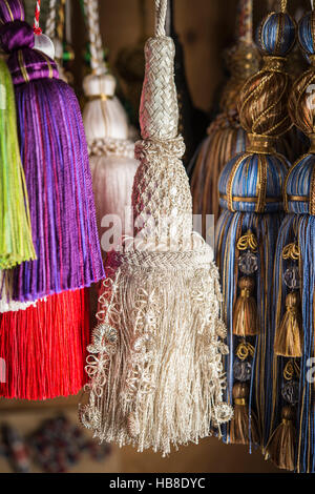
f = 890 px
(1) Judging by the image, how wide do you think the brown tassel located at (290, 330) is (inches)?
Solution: 0.6 inches
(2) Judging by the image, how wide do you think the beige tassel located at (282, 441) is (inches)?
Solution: 0.6 inches
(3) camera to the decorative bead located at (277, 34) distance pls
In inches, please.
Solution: 21.3 inches
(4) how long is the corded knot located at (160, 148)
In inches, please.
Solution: 1.2 inches
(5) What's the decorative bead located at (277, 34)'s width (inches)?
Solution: 1.0 inches
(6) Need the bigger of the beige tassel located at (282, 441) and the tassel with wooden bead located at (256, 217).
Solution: the tassel with wooden bead
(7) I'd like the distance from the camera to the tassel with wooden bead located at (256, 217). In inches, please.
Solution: 21.8 inches
